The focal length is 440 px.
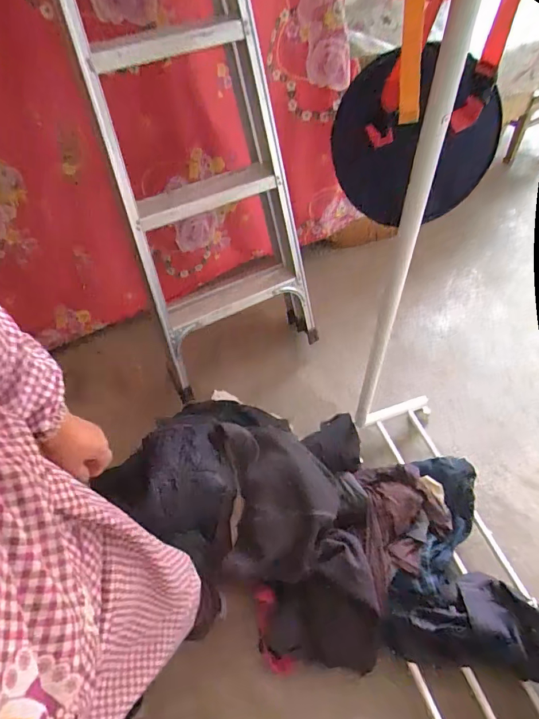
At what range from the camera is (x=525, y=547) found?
1.288 metres

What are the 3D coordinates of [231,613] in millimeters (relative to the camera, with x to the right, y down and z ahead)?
(-92, 616, 1061)

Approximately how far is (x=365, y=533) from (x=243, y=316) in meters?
1.073

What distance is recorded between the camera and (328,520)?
1054mm

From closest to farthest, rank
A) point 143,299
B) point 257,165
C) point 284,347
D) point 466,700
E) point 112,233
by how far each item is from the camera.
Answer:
1. point 466,700
2. point 257,165
3. point 112,233
4. point 143,299
5. point 284,347

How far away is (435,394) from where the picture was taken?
5.391ft

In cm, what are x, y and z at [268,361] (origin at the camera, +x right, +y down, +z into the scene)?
(-0.4, 0.8, 185.2)

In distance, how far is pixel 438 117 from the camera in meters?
0.598

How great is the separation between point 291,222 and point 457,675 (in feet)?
4.033

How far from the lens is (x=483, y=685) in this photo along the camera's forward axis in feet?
3.098

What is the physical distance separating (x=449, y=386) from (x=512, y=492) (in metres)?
0.434

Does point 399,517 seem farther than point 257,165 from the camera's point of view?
No

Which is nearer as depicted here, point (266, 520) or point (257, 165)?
point (266, 520)

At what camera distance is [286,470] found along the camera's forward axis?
1.076 m

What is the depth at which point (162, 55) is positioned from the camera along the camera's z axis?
0.973 m

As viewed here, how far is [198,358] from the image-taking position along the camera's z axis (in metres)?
1.936

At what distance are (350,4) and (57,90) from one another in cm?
147.5

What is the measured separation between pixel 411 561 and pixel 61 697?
2.940 feet

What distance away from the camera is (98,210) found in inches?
55.20

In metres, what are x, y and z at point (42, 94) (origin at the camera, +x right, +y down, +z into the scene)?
(-0.550, -0.642, 1.062)

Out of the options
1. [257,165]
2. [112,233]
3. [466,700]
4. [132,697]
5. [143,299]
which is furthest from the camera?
[143,299]

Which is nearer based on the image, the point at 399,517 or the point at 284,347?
the point at 399,517

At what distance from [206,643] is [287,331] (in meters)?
1.131
